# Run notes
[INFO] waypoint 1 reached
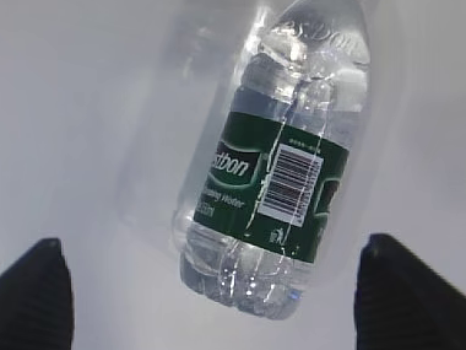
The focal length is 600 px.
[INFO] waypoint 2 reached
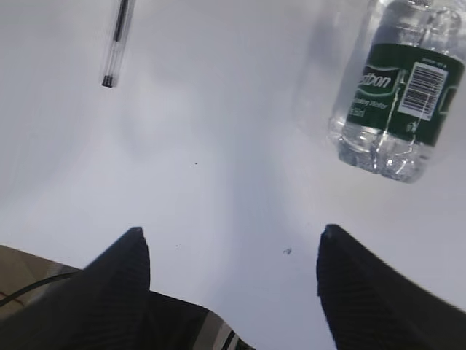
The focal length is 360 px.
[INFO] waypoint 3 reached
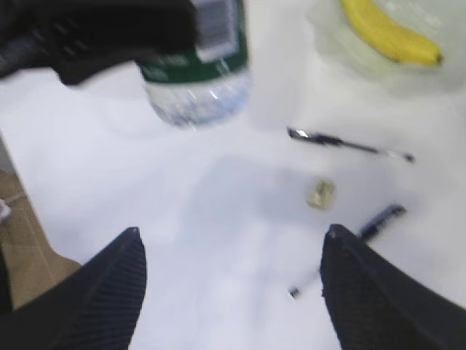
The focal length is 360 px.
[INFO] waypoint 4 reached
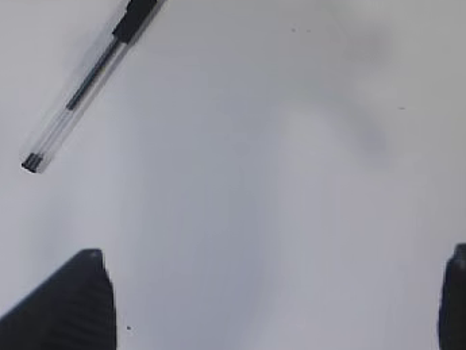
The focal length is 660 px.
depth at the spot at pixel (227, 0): 366 mm.
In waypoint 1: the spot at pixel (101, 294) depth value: 306 mm.
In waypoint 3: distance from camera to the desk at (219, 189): 451 mm.
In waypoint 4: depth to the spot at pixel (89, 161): 356 mm.
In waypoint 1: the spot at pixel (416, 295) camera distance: 94 mm.
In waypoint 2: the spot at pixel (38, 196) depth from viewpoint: 321 mm.
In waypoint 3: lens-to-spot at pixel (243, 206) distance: 433 mm.
